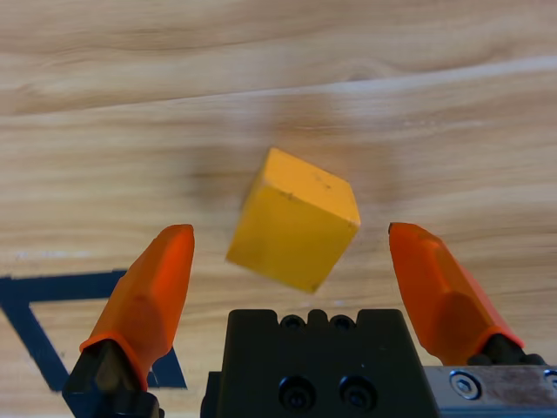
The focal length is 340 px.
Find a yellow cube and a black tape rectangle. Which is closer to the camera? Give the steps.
Yellow cube: pixel (296, 230), depth: about 12.5 cm
Black tape rectangle: pixel (35, 323), depth: about 21.3 cm
Depths: 12.5 < 21.3
Closer: yellow cube
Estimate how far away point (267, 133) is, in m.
0.150
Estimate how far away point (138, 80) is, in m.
0.142
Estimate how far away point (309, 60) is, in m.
0.135
